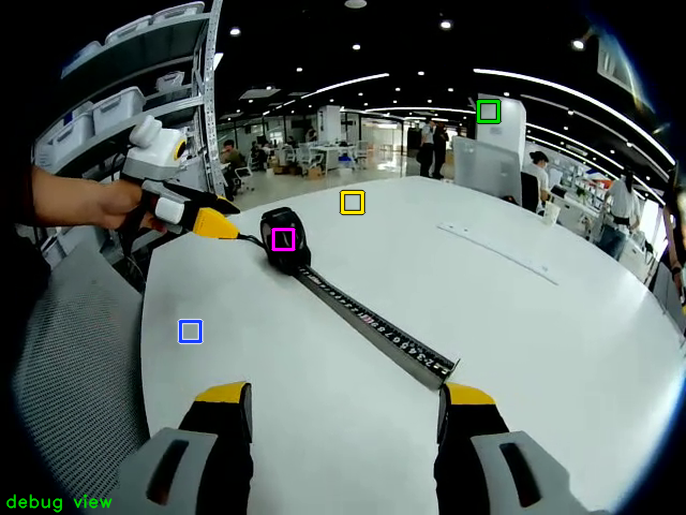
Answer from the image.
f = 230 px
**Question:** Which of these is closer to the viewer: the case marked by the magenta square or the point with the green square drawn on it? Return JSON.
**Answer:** {"estimate": "case marked by the magenta square"}

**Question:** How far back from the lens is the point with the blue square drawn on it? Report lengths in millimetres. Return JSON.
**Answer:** {"estimate_mm": 224}

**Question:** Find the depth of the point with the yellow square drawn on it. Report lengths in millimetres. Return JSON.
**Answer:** {"estimate_mm": 594}

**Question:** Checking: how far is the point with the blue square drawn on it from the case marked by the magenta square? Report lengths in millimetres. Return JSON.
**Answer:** {"estimate_mm": 172}

